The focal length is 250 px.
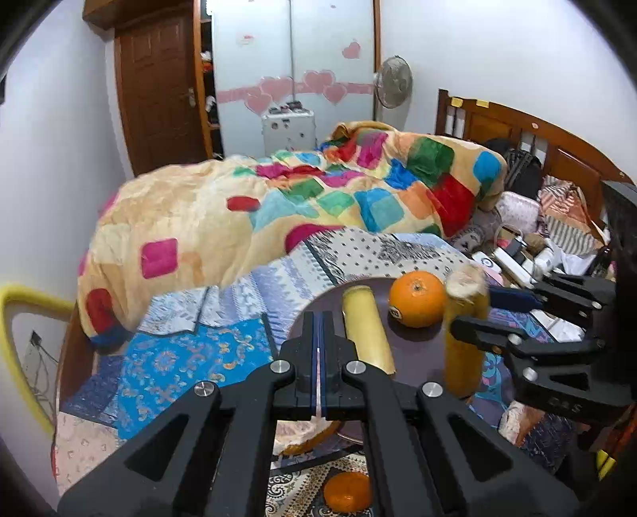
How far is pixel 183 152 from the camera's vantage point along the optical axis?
2.02 m

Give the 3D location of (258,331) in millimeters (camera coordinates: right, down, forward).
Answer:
(-68, 83, 258)

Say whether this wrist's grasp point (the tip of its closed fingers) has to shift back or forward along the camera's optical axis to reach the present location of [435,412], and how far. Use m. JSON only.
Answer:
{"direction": "back", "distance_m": 0.079}

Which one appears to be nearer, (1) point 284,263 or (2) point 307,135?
(1) point 284,263

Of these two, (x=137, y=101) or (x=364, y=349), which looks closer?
(x=364, y=349)

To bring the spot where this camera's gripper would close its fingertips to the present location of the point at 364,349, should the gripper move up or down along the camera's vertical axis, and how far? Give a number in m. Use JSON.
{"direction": "down", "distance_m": 0.045}

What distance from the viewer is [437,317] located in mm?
227

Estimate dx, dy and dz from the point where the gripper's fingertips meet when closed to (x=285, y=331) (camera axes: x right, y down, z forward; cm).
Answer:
(-3.7, 4.8, 12.9)

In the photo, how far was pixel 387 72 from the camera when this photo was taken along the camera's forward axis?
1.29 m

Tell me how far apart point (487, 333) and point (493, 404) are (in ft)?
0.42

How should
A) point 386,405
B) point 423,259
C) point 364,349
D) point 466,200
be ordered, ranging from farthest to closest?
point 466,200
point 423,259
point 364,349
point 386,405

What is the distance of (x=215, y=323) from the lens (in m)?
0.35

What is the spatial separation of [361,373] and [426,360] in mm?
178

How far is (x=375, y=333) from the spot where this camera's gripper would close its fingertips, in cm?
9.8

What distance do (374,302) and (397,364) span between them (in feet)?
0.22

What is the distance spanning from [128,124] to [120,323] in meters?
2.36

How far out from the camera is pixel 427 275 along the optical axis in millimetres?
239

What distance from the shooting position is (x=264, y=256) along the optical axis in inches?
16.62

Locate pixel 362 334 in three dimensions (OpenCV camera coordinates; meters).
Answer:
(0.039, 0.070, 0.209)

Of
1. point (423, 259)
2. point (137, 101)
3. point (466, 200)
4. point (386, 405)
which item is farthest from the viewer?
point (137, 101)

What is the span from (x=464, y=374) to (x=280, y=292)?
297mm

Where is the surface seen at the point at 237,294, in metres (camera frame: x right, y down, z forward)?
(-0.136, 0.063, 0.391)

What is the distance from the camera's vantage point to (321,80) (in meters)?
1.63

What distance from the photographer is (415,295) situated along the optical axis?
225 millimetres

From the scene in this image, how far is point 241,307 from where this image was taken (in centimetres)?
37.6

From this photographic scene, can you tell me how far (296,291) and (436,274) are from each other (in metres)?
0.21
